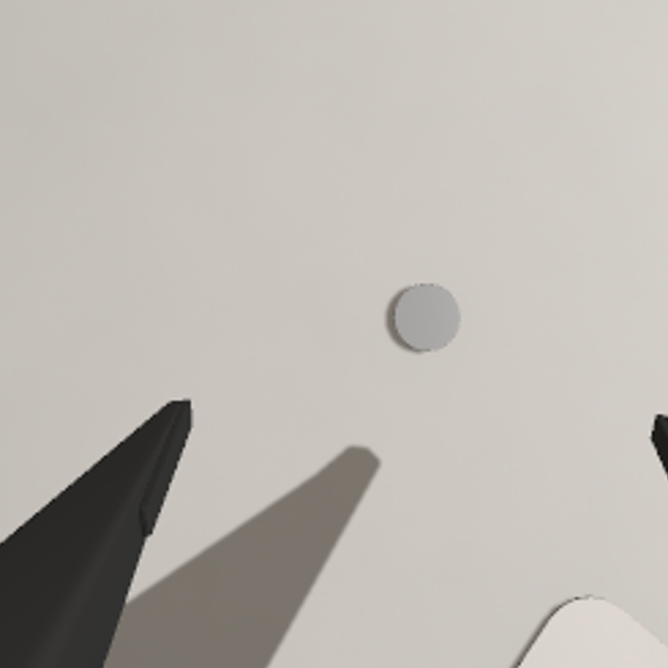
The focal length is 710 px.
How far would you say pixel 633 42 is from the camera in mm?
193

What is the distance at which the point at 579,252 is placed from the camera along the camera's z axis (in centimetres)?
19.3

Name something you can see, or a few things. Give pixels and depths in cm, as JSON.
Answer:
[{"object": "coin", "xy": [426, 317], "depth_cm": 19.4}]

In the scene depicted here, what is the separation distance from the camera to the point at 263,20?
202 mm

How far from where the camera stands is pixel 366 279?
0.648ft

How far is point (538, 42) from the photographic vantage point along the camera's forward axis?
0.640 feet
